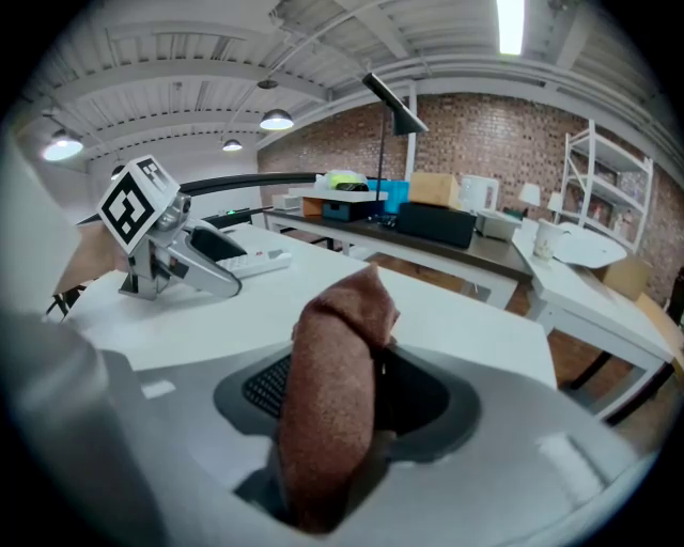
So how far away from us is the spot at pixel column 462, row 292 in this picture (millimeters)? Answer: About 999 millimeters
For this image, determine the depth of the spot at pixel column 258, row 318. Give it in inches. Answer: About 5.8 inches
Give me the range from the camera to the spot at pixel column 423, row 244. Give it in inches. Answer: About 14.8 inches
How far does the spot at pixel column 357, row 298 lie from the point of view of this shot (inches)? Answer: About 3.7 inches
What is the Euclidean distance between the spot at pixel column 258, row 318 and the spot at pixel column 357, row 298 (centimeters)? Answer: About 11.5 centimeters
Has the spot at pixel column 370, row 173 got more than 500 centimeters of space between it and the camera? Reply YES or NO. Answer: NO
